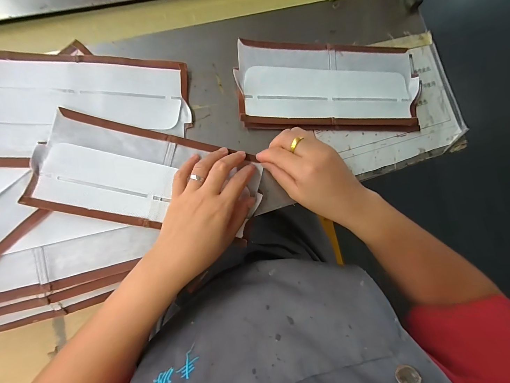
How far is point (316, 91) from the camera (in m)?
0.30
